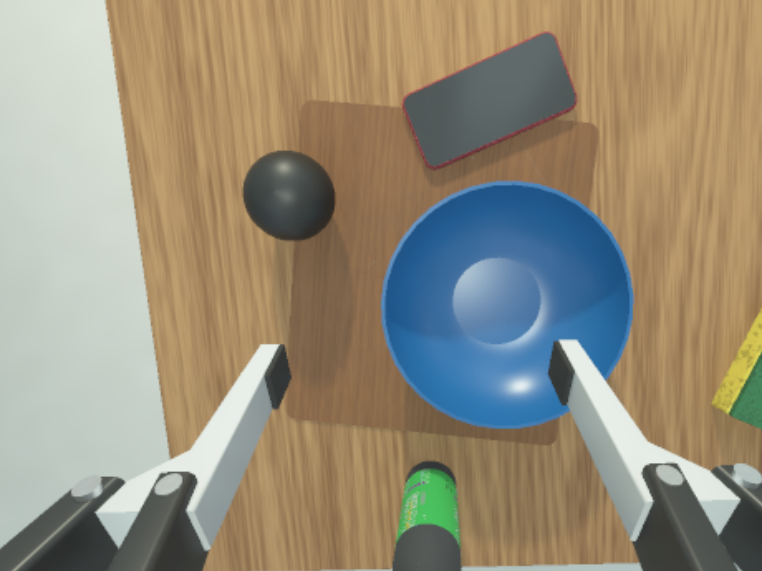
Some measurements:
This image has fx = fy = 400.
Left or right: which way must the jaws travel to line up with the spot at <525, 305>?
Right.
The bottle within 10cm of the fingers' ends?
No.
Lateral offset, tool tip to the ball? Give it in cm.
9.7cm left.
From the jaws, how far left or right is the phone? Give it in cm.
6.4cm right.
Along the approach vector, what's the offset from the TCP to the phone? Give it in cm.
28.6cm.
how far from the spot at <159, 22> are the gripper tips right now
Give it in cm.
42.8cm.
